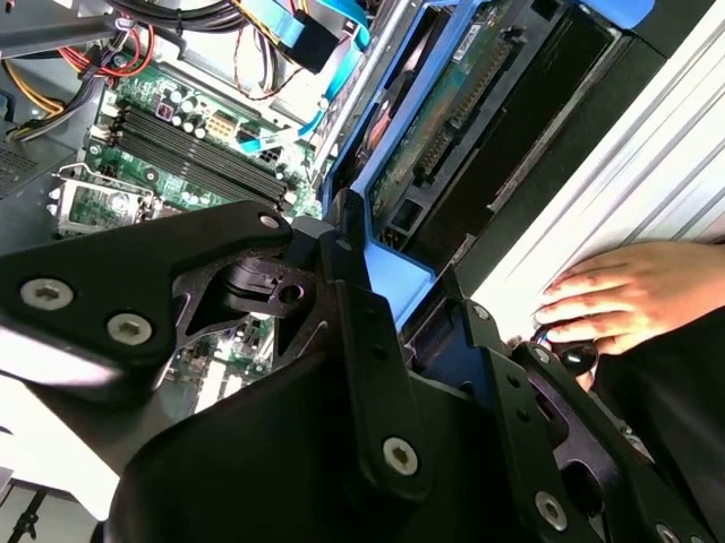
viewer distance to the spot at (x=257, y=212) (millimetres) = 110
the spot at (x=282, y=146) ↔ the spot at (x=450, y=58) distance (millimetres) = 236
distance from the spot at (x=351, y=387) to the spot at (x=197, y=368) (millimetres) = 405
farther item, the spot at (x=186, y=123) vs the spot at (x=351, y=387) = spot at (x=186, y=123)
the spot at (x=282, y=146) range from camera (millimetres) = 351
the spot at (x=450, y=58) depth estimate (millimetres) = 133
